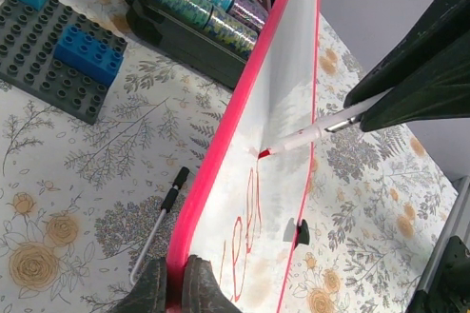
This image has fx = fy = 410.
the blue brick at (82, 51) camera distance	40 cm.
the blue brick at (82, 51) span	6 cm.
